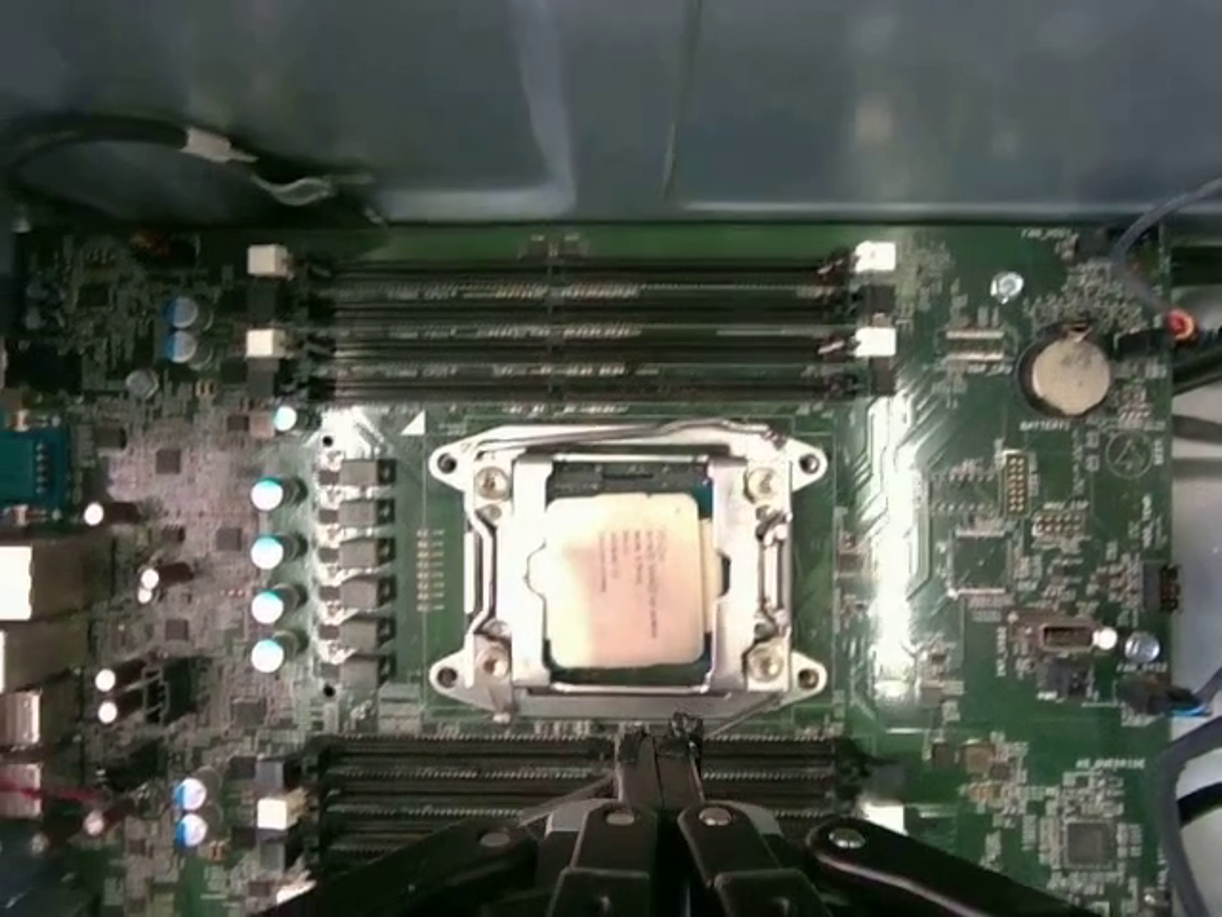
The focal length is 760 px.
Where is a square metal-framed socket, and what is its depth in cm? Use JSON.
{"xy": [472, 575], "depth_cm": 19.6}
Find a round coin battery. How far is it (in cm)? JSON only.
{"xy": [1064, 375], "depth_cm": 19.3}
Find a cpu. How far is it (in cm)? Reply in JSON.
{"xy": [625, 579], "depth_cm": 19.1}
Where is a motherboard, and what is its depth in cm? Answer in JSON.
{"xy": [993, 554], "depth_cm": 19.9}
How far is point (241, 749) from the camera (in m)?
0.201
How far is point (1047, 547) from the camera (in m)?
0.199
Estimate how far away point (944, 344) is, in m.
0.199
